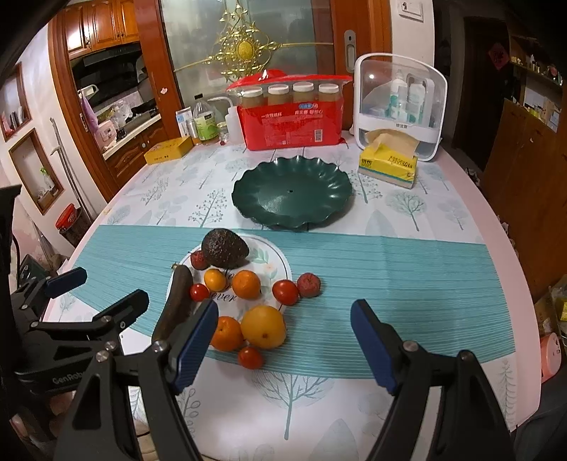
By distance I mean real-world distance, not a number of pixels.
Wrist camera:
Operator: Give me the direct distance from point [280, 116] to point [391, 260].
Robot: 450 millimeters
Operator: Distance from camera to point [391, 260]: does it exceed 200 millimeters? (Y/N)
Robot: Y
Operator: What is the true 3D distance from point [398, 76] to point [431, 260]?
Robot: 530 millimeters
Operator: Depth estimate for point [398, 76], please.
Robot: 419 millimeters
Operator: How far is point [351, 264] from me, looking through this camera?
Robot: 318 millimeters
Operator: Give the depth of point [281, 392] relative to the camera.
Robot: 211 millimeters
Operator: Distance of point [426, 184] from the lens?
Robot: 433 millimeters
